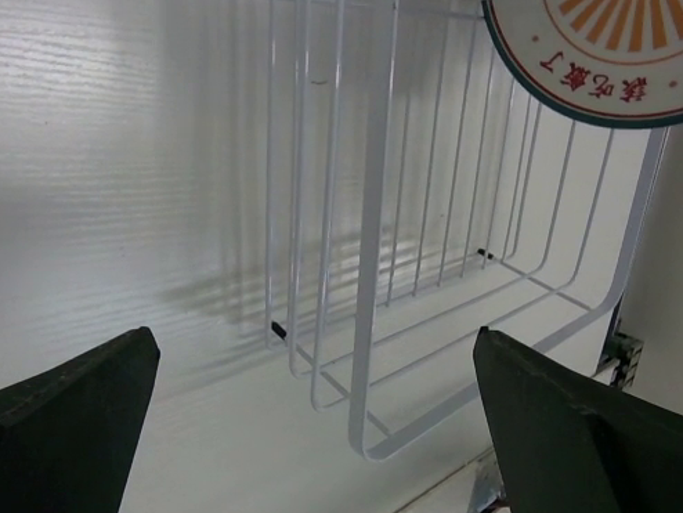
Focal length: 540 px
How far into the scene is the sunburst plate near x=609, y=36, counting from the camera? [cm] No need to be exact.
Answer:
32 cm
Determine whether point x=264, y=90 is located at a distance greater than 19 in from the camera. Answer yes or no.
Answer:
no
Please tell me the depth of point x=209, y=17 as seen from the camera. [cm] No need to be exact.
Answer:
26 cm
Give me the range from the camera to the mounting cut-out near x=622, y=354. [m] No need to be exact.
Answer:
0.98 m
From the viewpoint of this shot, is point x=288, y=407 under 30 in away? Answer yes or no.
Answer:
yes
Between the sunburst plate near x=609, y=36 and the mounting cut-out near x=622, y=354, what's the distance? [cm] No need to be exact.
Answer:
81 cm
